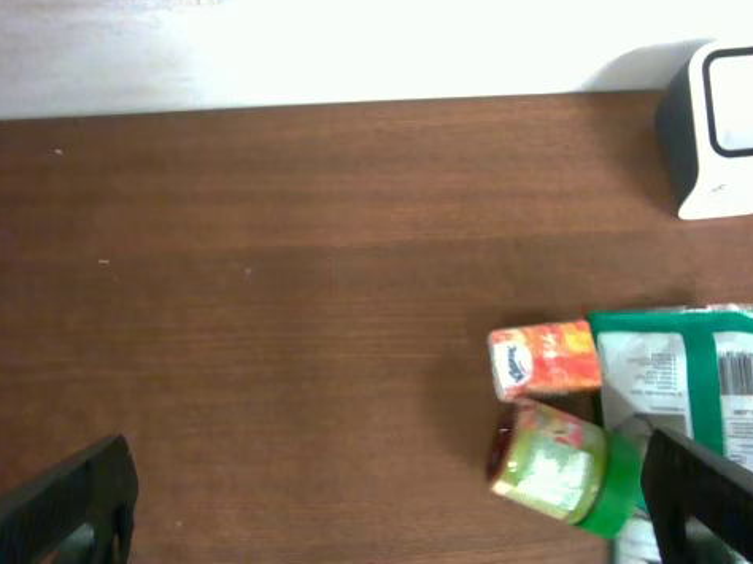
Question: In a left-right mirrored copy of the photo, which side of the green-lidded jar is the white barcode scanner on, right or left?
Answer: Left.

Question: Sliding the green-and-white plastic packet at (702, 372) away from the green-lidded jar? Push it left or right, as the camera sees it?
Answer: Right.

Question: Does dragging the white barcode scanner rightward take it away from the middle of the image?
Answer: Yes.

